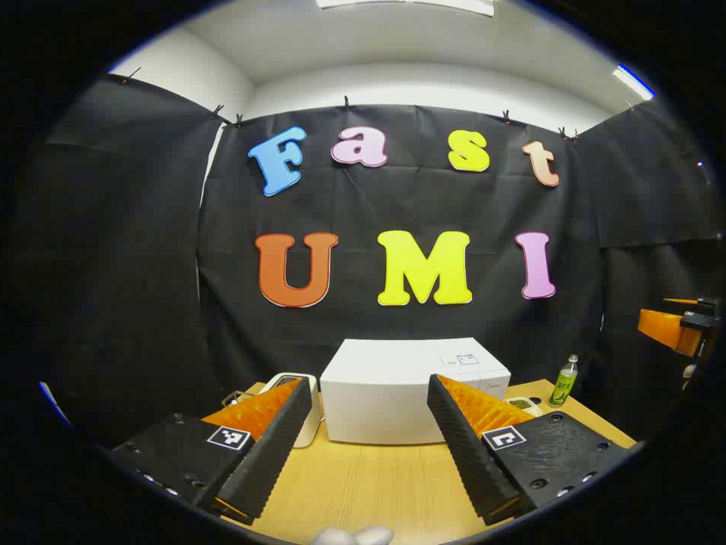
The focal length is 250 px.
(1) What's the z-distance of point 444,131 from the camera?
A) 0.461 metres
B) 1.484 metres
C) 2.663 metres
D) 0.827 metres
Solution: D
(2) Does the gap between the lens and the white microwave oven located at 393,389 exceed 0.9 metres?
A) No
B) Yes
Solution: A
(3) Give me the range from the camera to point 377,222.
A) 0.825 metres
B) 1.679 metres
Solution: A
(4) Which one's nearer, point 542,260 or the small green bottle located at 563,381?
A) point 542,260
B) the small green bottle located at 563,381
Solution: B
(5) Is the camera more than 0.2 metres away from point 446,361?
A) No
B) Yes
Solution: B
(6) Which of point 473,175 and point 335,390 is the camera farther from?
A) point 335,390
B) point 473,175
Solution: B
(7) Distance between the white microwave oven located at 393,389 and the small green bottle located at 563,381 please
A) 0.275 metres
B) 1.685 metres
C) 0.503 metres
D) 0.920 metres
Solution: C
